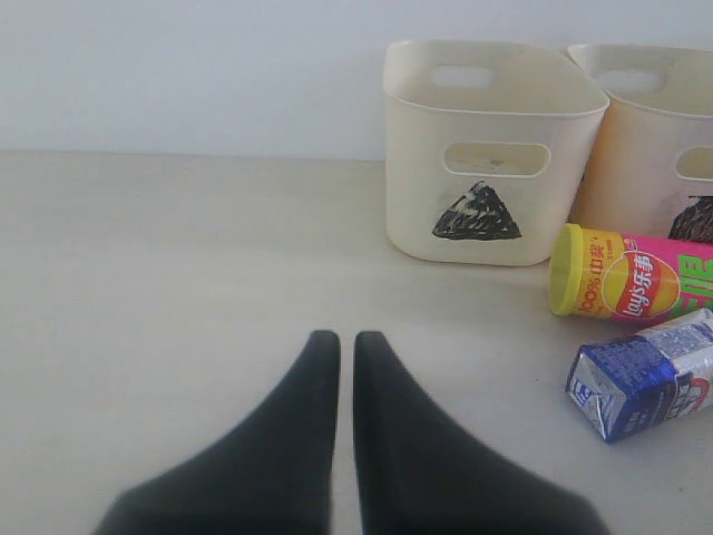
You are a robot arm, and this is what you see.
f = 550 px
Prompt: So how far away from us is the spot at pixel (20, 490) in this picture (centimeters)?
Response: 30.1 centimeters.

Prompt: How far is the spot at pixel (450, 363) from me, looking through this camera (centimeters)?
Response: 38.9 centimeters.

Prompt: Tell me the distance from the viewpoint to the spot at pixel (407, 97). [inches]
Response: 24.6 inches.

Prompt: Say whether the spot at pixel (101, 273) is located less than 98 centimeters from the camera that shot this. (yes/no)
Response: Yes.

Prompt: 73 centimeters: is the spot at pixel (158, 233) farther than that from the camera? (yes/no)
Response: No.

